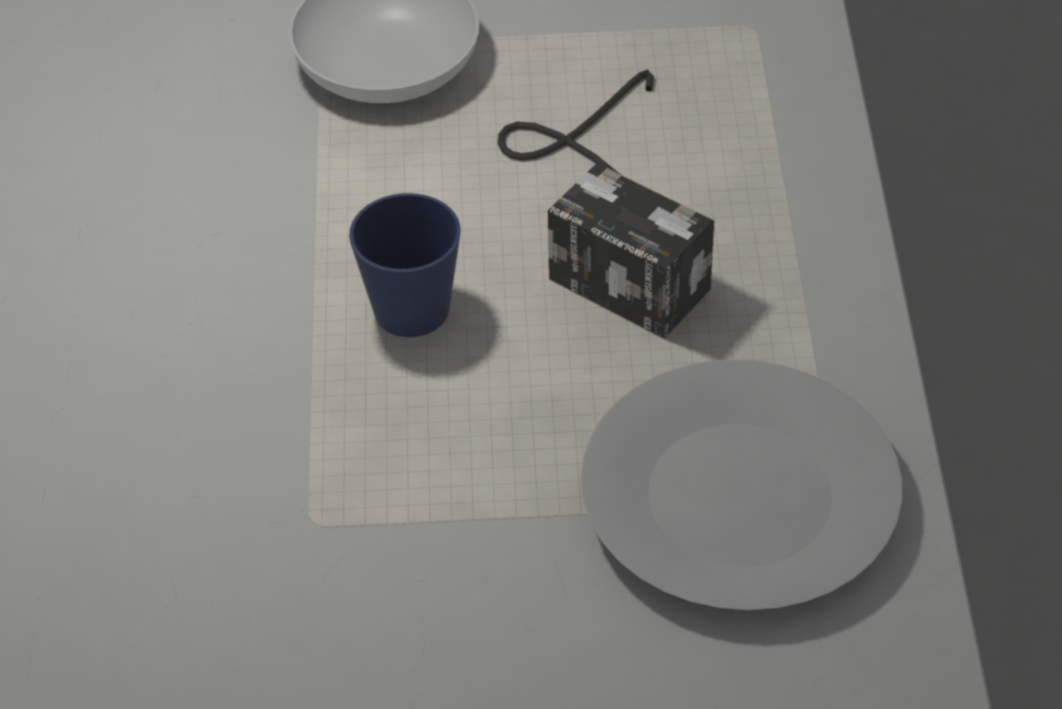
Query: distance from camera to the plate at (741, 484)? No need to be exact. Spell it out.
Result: one hundred sixty-nine centimetres
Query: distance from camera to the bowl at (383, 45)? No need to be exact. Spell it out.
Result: two hundred four centimetres
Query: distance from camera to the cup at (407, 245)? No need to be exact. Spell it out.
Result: one hundred eighty-two centimetres
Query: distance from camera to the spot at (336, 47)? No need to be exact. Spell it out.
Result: two hundred four centimetres
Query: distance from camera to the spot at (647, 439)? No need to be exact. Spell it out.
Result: one hundred seventy-two centimetres
